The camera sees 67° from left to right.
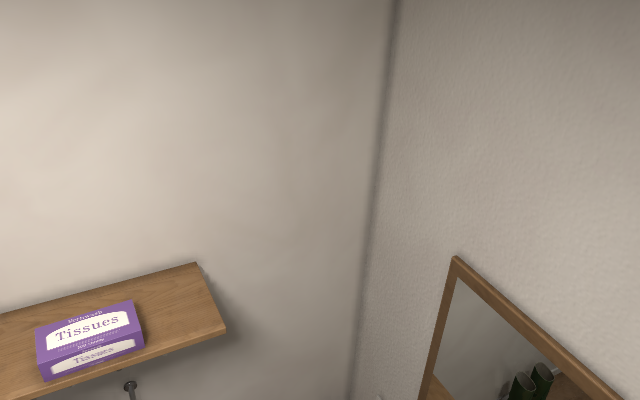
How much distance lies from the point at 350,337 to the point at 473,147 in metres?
1.082

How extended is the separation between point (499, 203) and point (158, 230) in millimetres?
864

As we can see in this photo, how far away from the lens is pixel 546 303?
103.7cm

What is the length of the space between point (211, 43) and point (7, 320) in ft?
2.734

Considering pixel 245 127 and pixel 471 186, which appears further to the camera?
pixel 245 127

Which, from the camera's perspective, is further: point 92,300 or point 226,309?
point 226,309

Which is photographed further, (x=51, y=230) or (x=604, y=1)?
(x=51, y=230)

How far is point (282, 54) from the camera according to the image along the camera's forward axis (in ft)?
3.914

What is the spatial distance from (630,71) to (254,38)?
77.3cm

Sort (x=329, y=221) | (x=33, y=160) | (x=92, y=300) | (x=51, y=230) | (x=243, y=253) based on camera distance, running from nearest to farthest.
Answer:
(x=33, y=160), (x=51, y=230), (x=92, y=300), (x=243, y=253), (x=329, y=221)

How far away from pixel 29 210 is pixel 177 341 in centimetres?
45.3

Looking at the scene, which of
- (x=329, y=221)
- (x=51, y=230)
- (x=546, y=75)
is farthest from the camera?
(x=329, y=221)

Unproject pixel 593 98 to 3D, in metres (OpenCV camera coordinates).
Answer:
(0.481, -0.179, 0.843)

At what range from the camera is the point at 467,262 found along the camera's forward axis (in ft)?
4.068

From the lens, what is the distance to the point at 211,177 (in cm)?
127.3

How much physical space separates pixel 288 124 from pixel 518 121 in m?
0.586

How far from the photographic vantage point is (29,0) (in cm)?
90.3

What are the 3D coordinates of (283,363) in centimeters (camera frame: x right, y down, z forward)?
(-13.8, 62.0, 181.9)

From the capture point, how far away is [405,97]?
1.323 meters

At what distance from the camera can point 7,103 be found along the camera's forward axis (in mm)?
970

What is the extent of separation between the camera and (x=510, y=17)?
0.961m

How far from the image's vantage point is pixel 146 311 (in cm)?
121.3

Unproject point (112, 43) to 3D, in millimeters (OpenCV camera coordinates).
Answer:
(-435, -328, 1004)
